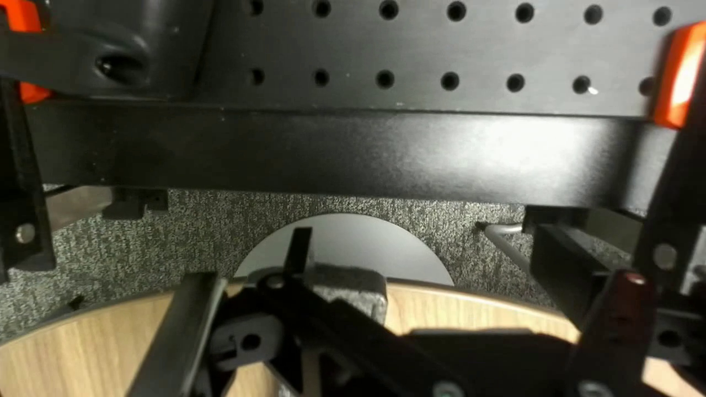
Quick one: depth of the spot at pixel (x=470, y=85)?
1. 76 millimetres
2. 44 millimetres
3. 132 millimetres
3.
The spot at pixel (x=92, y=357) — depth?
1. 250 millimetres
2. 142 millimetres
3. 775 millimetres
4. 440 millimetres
1.
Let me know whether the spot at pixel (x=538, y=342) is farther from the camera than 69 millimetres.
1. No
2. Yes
2.
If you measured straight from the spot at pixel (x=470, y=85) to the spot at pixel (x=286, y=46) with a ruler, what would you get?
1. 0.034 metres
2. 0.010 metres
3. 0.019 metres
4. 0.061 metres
4.
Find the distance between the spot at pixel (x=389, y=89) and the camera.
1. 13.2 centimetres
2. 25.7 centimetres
1.
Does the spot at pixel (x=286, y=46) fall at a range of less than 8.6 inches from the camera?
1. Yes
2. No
1.
